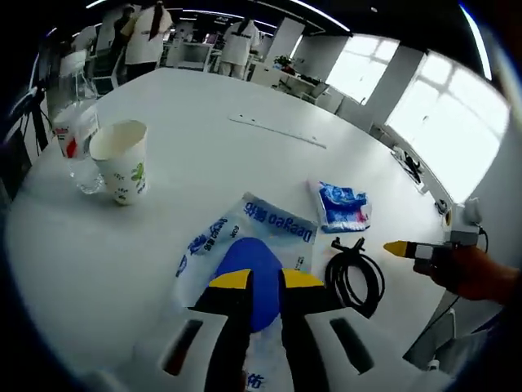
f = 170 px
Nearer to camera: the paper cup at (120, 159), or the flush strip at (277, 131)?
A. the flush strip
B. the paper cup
B.
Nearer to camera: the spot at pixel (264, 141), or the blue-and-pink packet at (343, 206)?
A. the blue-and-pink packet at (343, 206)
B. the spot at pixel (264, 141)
A.
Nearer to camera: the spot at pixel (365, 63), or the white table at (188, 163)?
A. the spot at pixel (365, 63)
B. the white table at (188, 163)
B.
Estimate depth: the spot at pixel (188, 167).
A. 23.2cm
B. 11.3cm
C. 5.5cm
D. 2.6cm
A.
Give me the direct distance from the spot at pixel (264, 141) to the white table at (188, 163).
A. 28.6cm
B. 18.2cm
B.
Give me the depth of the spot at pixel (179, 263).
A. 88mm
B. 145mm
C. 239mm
B.
